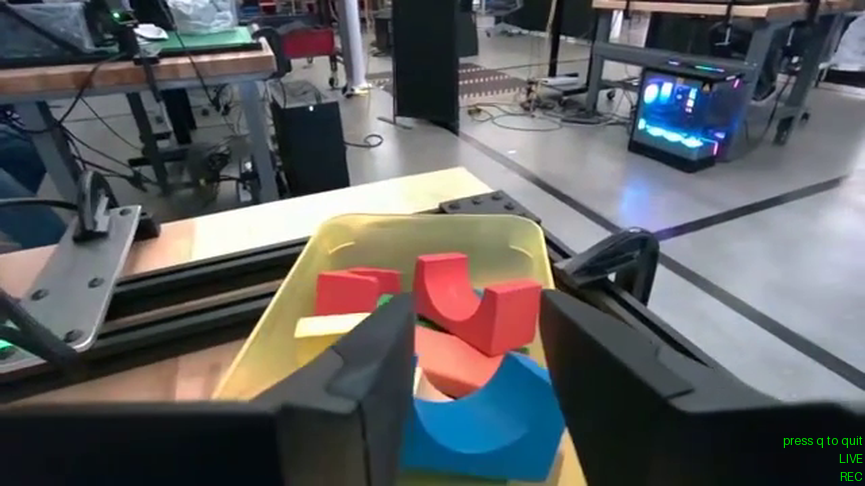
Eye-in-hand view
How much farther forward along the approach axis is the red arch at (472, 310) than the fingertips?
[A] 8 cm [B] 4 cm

A

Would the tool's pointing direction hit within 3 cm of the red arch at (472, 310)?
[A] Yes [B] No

B

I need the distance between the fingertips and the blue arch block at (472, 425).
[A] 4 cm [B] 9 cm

A

